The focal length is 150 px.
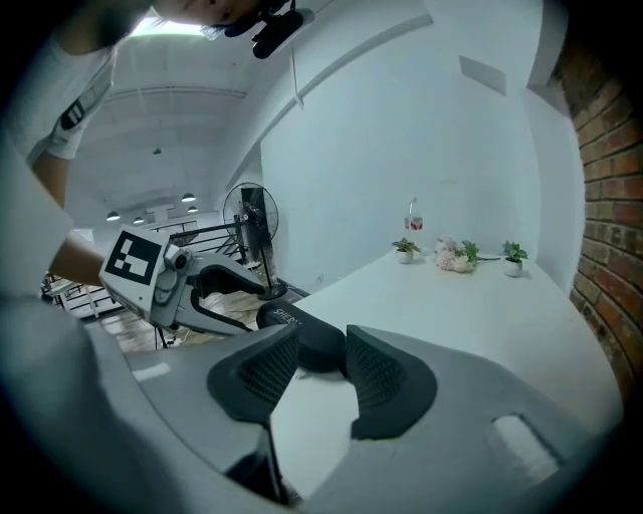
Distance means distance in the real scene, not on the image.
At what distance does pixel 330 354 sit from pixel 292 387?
58mm

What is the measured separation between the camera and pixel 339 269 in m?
1.225

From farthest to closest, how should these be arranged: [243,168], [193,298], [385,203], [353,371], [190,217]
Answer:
1. [190,217]
2. [243,168]
3. [385,203]
4. [193,298]
5. [353,371]

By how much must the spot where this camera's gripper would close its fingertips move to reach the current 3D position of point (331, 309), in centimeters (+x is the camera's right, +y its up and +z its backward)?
(2.6, -6.4, -19.1)

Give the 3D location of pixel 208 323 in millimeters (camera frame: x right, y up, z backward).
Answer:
(-130, -82, -142)

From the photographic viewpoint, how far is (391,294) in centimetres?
31.6

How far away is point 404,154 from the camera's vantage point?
2.131 ft

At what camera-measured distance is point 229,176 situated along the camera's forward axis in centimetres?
278.6

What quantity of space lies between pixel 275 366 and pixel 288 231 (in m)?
1.642

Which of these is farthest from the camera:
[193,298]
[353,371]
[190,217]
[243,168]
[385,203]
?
[190,217]

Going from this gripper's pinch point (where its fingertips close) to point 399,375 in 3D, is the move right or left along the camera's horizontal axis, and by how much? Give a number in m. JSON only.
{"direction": "right", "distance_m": 0.043}

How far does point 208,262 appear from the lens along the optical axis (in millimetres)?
185

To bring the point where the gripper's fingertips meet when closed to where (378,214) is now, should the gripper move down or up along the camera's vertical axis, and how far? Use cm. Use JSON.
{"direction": "up", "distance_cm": 27.7}

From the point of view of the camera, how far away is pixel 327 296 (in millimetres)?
352

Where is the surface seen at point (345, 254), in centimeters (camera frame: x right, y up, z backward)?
(17.6, -1.9, -113.6)

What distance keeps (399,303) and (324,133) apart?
1222mm

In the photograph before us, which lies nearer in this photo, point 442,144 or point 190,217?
point 442,144

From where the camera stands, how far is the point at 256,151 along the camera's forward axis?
1.959 m

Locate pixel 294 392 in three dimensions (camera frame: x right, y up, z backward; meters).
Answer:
(-0.030, -0.155, -0.132)

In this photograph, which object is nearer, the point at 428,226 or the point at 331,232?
the point at 428,226

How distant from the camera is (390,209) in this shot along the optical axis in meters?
0.796

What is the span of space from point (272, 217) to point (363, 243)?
1.297 metres

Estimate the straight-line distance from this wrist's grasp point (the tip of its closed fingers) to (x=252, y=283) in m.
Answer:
0.137

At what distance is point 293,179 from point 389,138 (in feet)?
3.118

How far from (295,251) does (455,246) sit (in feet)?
4.758

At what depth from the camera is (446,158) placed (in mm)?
511

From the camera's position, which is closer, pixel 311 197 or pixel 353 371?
pixel 353 371
